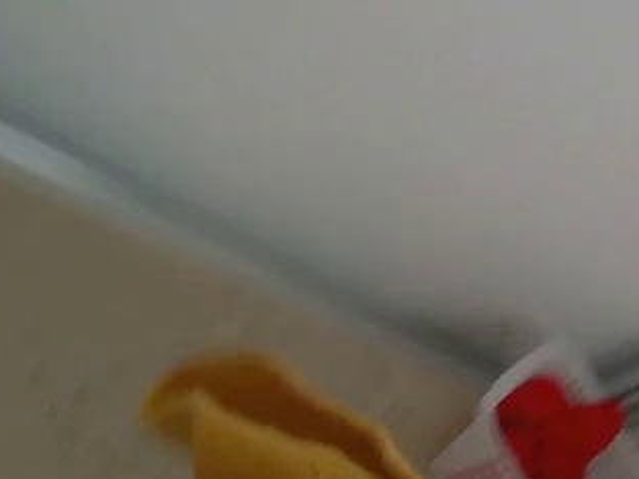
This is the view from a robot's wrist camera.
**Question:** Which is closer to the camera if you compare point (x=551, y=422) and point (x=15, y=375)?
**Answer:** The nearer one is point (x=15, y=375).

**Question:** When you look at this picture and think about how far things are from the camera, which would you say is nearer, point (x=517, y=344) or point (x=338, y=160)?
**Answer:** The closer one is point (x=338, y=160).

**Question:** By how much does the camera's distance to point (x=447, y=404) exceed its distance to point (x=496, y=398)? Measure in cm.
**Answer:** Point (x=447, y=404) is 12.9 cm farther back.

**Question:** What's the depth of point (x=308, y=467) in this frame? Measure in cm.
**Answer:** Looks like 11.0 cm.

